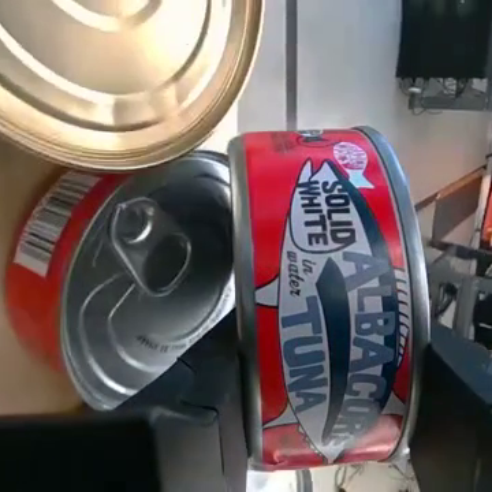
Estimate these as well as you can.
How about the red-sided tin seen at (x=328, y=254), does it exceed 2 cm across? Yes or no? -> yes
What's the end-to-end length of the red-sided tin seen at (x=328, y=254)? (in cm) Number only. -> 6.6
